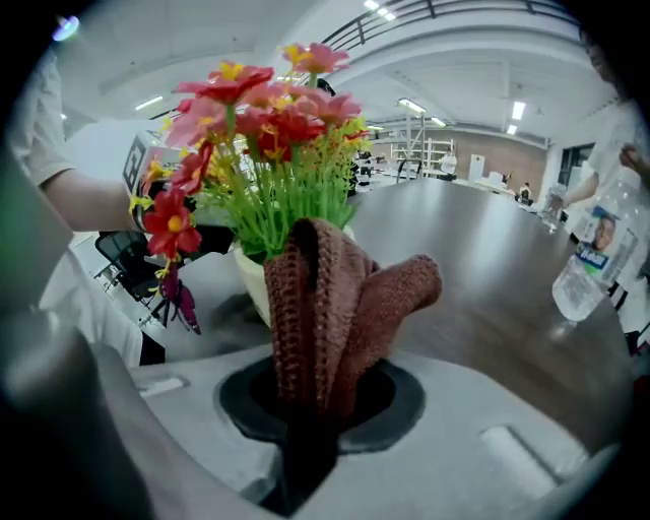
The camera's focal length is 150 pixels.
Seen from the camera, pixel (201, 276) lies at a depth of 9.2 in.
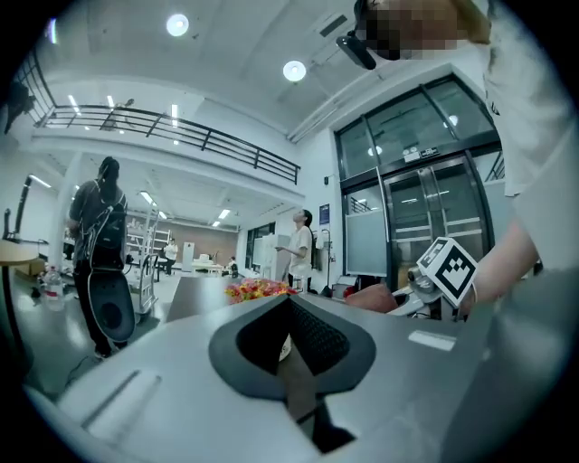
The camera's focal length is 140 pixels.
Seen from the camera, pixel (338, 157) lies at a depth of 135.4 in.
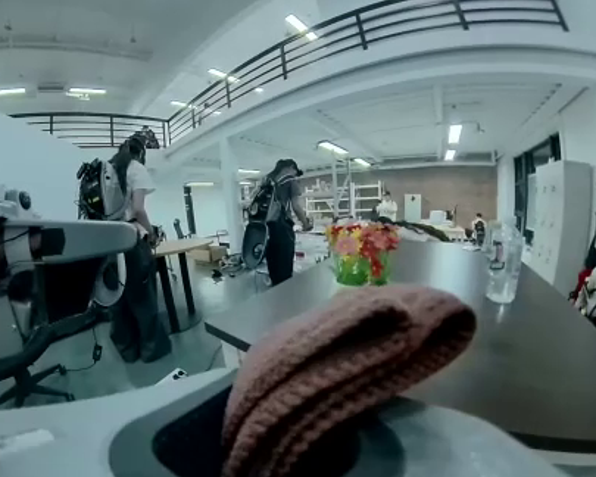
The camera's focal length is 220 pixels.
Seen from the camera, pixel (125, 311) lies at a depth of 48.1 in.
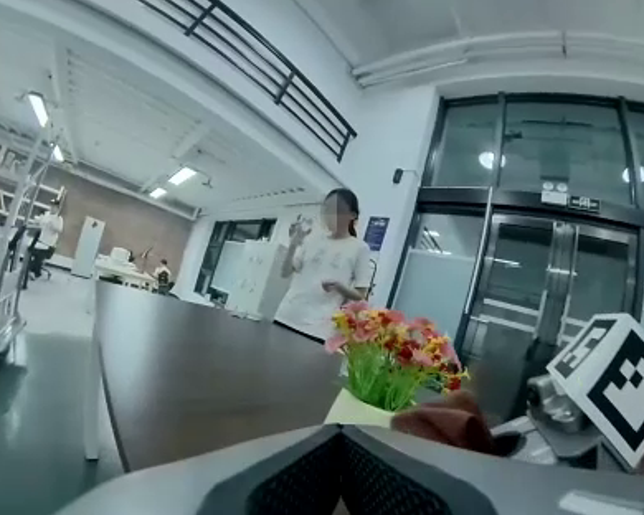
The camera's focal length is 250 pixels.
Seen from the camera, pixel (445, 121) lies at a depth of 145.8 in.
